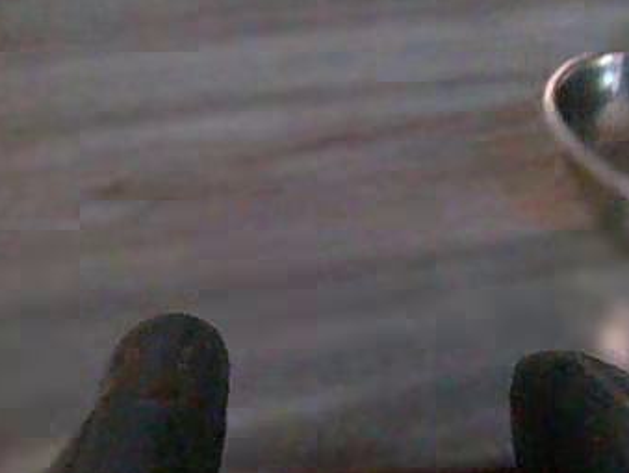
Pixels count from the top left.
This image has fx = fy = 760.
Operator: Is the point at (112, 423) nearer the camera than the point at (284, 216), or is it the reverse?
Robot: point at (112, 423)
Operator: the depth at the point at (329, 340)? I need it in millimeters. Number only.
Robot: 190
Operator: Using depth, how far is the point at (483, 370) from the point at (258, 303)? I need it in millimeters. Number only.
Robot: 62
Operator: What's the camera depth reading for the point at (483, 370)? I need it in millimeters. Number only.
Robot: 182
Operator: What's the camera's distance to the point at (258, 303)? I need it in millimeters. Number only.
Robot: 202
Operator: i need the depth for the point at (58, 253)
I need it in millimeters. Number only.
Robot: 221
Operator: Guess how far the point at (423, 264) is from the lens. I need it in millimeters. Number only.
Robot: 219
